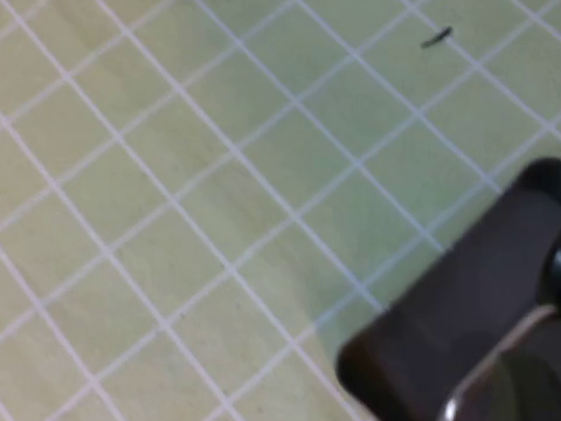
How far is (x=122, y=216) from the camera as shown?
1.188 ft

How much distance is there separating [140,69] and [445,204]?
0.178m

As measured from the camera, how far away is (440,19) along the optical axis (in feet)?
1.229

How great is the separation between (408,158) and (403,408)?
0.121 m

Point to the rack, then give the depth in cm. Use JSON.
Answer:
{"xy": [454, 313], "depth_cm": 31.7}

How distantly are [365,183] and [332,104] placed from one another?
0.153 ft

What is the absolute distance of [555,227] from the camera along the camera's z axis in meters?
0.323

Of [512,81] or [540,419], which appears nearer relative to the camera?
[540,419]

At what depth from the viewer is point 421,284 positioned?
326 mm

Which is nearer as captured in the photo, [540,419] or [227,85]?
[540,419]

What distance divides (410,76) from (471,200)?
7.4 centimetres

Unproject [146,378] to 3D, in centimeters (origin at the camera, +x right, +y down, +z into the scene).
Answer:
(-6.2, 7.8, 33.5)

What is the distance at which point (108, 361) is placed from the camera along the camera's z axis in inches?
13.37

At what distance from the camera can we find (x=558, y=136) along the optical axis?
346 mm

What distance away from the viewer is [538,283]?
31.4 cm

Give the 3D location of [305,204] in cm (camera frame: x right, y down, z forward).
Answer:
(1.2, -0.3, 35.1)

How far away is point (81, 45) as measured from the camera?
0.398 m
